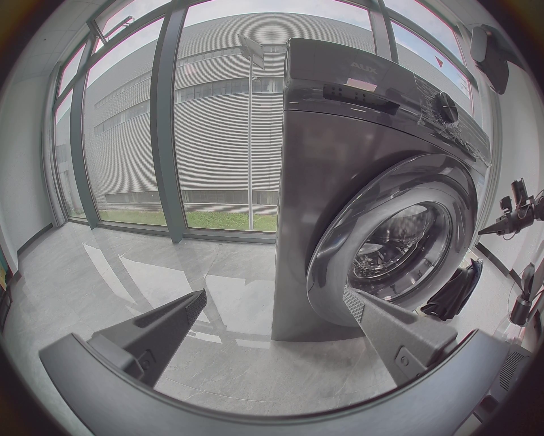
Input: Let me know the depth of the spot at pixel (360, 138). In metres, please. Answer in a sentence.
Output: The camera sees the spot at pixel (360, 138) at a depth of 0.175 metres.
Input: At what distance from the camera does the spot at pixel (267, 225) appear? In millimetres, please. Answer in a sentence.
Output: The estimated depth of the spot at pixel (267, 225) from the camera is 1122 millimetres.
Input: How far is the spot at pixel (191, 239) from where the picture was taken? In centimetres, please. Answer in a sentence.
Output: From the viewpoint of this photo, the spot at pixel (191, 239) is 111.2 centimetres away.
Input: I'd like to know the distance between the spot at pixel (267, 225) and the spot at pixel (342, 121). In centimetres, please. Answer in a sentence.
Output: As the crow flies, the spot at pixel (267, 225) to the spot at pixel (342, 121) is 98.2 centimetres.
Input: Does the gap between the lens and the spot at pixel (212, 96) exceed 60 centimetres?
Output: yes
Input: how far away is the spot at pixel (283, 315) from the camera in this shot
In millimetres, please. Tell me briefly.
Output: The spot at pixel (283, 315) sits 376 millimetres from the camera.
